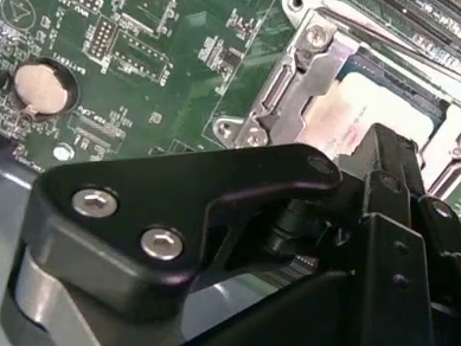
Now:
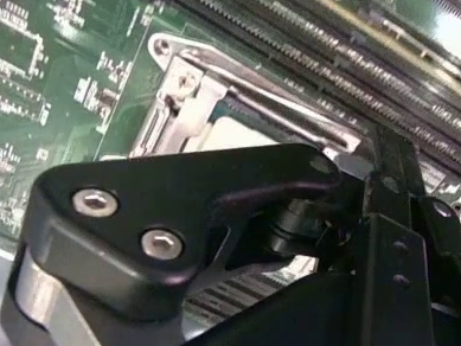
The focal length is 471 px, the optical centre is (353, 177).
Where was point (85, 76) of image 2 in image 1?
[213, 34]
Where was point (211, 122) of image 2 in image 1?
[339, 79]
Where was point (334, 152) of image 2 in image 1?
[456, 111]
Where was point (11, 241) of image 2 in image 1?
hidden
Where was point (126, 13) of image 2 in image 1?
out of view
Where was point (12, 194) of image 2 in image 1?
hidden
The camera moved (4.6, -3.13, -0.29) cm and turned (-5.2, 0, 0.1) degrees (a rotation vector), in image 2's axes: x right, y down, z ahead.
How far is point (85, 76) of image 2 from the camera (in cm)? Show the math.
Same point in image 1: (213, 34)
Lens distortion: small
With the camera's turn undone = (213, 34) rotated by (5.2, 0, -0.1) degrees = (208, -14)
Disparity in x = 208 − 85 = 123 px
Pixels from centre = 208 − 353 = -145 px
Depth = (focal length × move right − pixels from centre × move ahead) / disparity = (471 × 4.6 − (-145) × (-0.29)) / 123 = (2166.6 − 42.05) / 123 = 2124.55 / 123 = 17.3 cm
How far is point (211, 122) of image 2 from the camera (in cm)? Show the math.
Same point in image 1: (339, 79)
Lens distortion: small
With the camera's turn undone = (339, 79) rotated by (5.2, 0, -0.1) degrees = (338, 33)
Disparity in x = 338 − 211 = 127 px
Pixels from centre = 338 − 353 = -15 px
Depth = (focal length × move right − pixels from centre × move ahead) / disparity = (471 × 4.6 − (-15) × (-0.29)) / 127 = (2166.6 − 4.35) / 127 = 2162.25 / 127 = 17.0 cm
